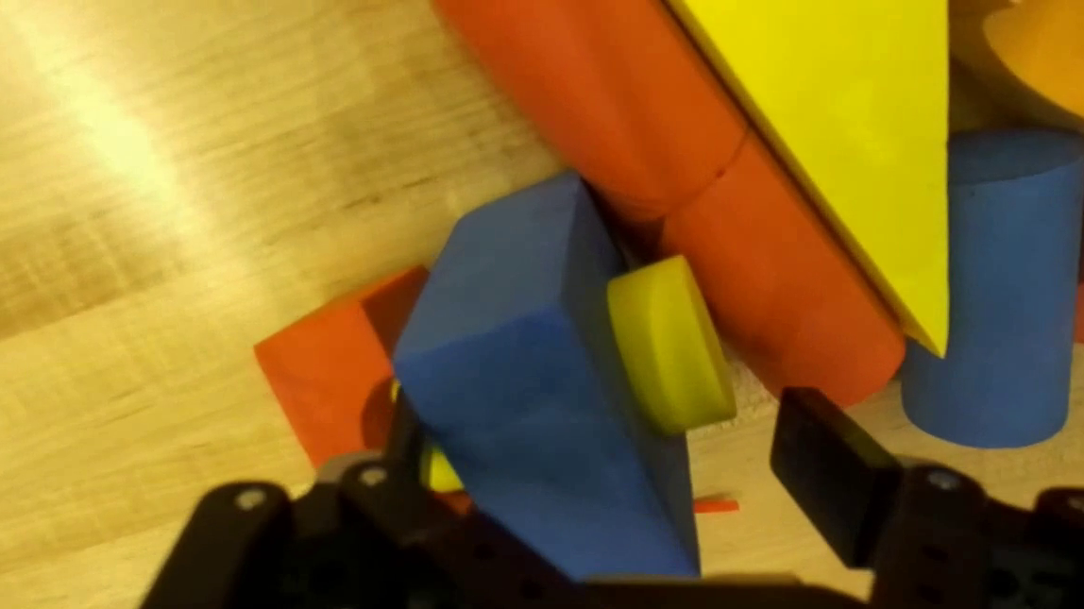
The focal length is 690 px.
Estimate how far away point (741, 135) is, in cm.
15.5
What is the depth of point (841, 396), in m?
0.183
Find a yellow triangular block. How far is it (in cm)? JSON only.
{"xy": [857, 124], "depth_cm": 14.9}
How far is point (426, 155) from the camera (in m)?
0.196
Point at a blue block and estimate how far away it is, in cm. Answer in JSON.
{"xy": [535, 407], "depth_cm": 13.4}
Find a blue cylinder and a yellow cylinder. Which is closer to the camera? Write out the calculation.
Blue cylinder: at (994, 292), depth: about 16.8 cm
Yellow cylinder: at (672, 345), depth: about 14.5 cm
Comparison: 14.5 < 16.8
Closer to the camera: yellow cylinder
